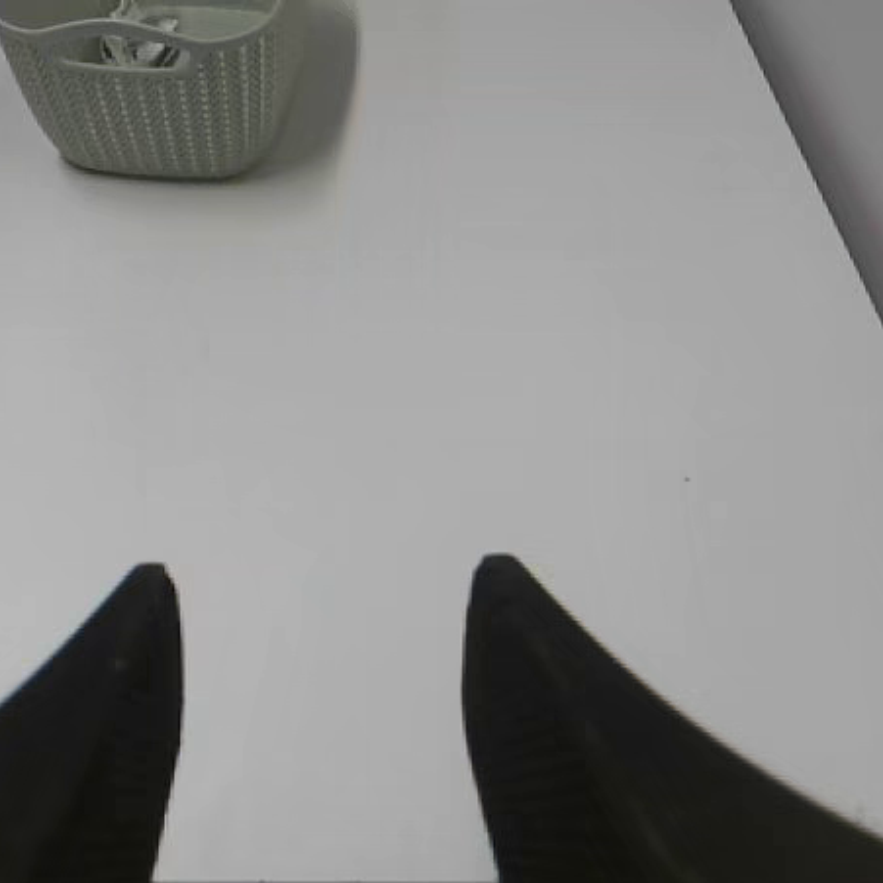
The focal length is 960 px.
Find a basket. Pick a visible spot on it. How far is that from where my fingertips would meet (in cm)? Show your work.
Where the fingertips would meet: at (329, 635), depth ≈ 12.1 cm
Basket: at (192, 118), depth ≈ 48.5 cm
Ahead = object depth − fingertip depth = 48.5 − 12.1 = 36.4 cm
Right of the fingertips ≈ -7.2 cm
Down from the fingertips ≈ -18.4 cm
Total distance = √(ahead² + right² + down²) = √(36.4² + (-7.2)² + (-18.4)²) = 41.4 cm
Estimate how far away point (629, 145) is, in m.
0.54
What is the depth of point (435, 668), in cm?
35.1
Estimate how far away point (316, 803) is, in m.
0.32
